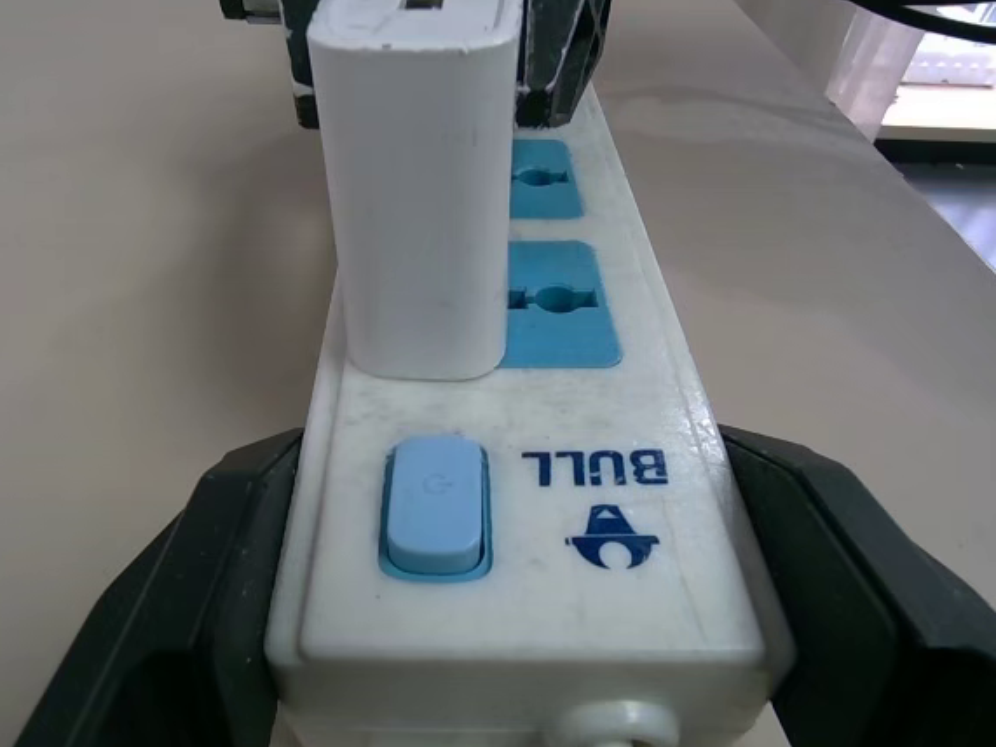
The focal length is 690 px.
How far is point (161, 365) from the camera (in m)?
0.14
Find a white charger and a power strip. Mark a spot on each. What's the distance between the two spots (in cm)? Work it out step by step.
White charger: pixel (412, 173), depth ≈ 7.5 cm
Power strip: pixel (515, 554), depth ≈ 7.9 cm
Difference across the image ≈ 4.4 cm
Depth difference = 7.9 - 7.5 = 0.4 cm
Distance = sqrt(difference across the image^2 + depth difference^2) = sqrt(4.4^2 + 0.4^2) = 4.4 cm
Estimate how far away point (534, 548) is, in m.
0.08
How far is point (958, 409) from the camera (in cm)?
13.9
